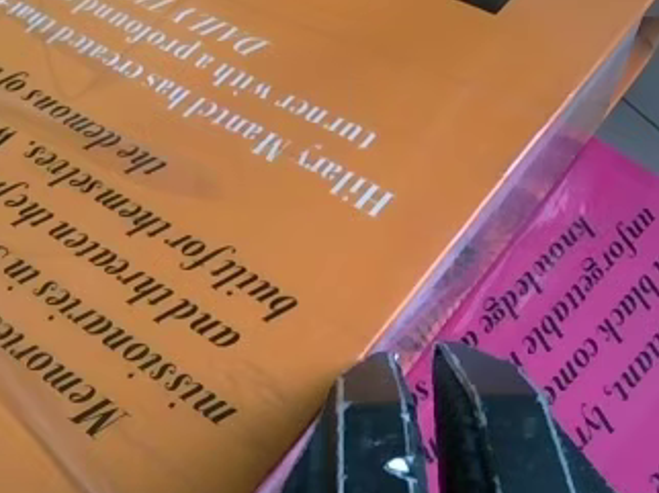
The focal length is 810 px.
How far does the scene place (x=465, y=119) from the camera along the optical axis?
0.121 meters

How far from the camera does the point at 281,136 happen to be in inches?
4.86

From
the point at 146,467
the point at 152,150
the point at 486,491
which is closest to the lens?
the point at 486,491

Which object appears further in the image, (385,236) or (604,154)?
(604,154)

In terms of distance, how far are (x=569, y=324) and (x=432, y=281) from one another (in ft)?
0.112

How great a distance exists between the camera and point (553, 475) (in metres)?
0.071

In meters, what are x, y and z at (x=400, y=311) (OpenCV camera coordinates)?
(0.009, 0.008, 0.104)

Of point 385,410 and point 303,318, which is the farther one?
point 303,318

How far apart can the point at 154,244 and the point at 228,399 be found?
0.028 metres

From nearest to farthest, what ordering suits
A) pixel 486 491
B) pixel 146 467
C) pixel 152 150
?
pixel 486 491, pixel 146 467, pixel 152 150

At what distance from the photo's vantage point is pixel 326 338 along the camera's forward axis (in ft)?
0.338

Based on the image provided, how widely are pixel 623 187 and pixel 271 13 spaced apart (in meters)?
0.070

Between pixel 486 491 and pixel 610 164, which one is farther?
pixel 610 164

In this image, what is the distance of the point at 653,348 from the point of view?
0.127 meters

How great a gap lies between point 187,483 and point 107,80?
0.072m

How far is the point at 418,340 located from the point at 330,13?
5.8 centimetres

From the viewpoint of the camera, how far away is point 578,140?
0.134 m

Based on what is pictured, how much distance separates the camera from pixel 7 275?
0.380ft

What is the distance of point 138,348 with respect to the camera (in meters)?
0.106

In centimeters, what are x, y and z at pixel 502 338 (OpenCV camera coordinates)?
(2.7, 1.5, 12.7)

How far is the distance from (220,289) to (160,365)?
13 millimetres

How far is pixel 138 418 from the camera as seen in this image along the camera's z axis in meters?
0.100

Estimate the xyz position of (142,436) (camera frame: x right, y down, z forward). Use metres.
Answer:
(-0.023, 0.023, 0.099)
